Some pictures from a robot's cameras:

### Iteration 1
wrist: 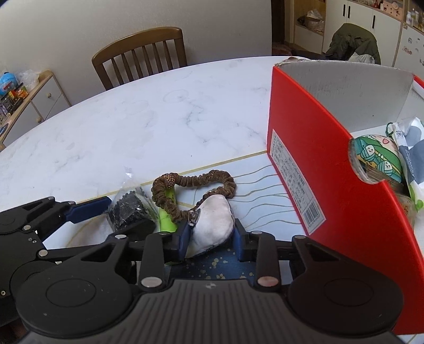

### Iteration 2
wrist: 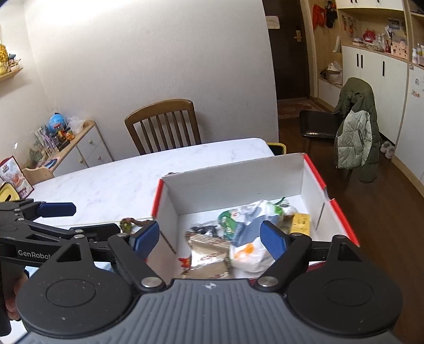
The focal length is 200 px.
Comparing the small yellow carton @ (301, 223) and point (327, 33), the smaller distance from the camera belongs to the small yellow carton @ (301, 223).
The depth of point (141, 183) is 22.0 in.
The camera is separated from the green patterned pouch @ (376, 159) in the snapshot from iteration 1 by 6.2 in.
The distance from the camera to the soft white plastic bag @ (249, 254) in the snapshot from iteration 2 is 10.3 in.
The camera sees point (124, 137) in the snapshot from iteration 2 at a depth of 52.7 in.
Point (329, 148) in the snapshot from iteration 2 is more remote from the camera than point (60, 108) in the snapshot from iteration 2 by 23.1 in.
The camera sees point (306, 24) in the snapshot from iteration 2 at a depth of 74.9 in.
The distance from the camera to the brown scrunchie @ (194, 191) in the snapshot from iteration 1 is 8.0 in.
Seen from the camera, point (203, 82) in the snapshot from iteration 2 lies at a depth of 45.0 in.
